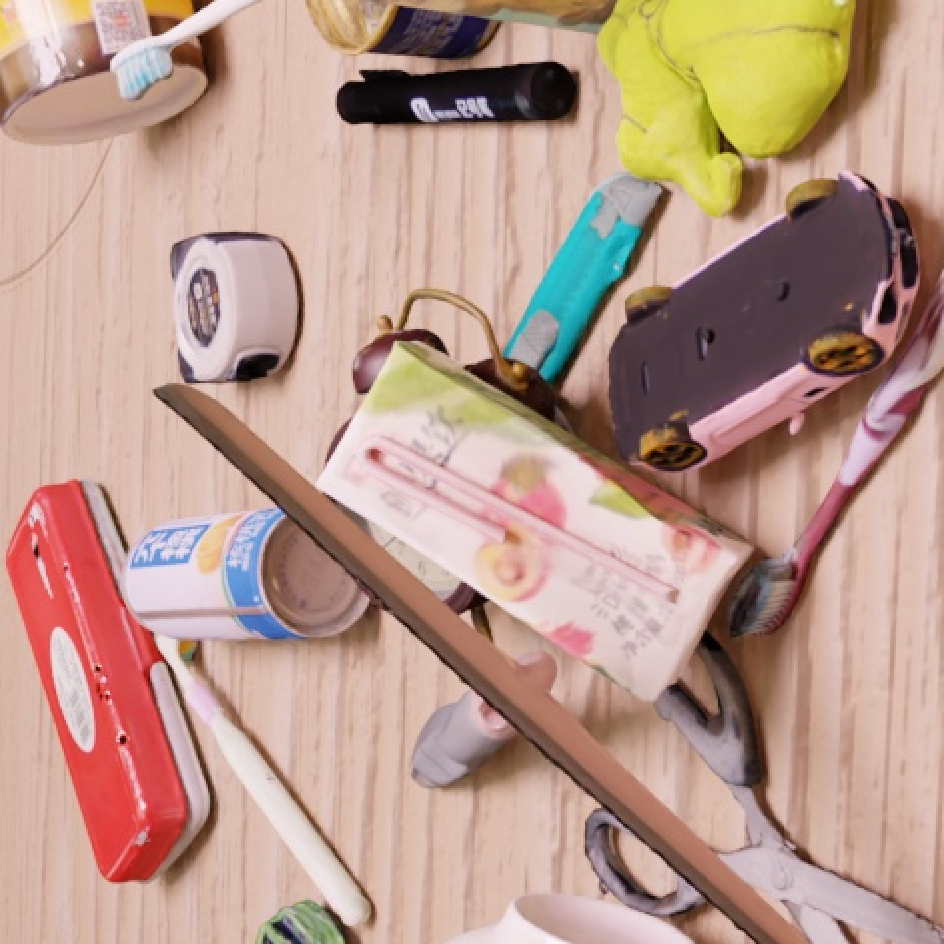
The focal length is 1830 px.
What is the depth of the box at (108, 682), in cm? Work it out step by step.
Opposite edges: (49, 483), (164, 868)
Real size ≈ 19.9 cm
Size in the image = √((164 - 49)² + (868 - 483)²) = 402 px
Distance = focal length × real size / size in the image = 1830 × 19.9 / 402 = 90.6 cm
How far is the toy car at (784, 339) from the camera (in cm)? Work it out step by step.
Opposite edges: (612, 433), (915, 233)
Real size ≈ 10.3 cm
Size in the image = √((915 - 612)² + (433 - 233)²) = 363 px
Distance = focal length × real size / size in the image = 1830 × 10.3 / 363 = 51.9 cm
